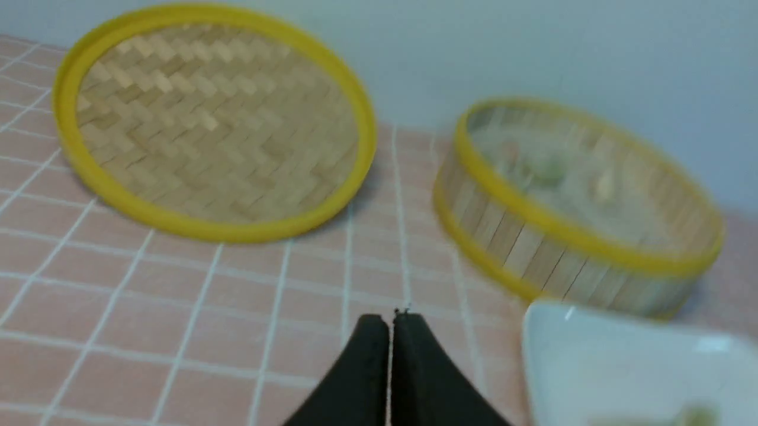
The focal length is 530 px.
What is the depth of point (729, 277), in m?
0.61
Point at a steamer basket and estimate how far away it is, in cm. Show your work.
Position in the image: (543, 255)
Edge pixels: (447, 156), (701, 272)
Size in pixels = √((701 − 447)² + (272 − 156)²) = 279 px
Physical size ≈ 23.3 cm
Depth = focal length × physical size ÷ size in pixels = 530 × 23.3 ÷ 279 = 44.3 cm
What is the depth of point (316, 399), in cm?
8.2
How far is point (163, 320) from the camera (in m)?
0.32
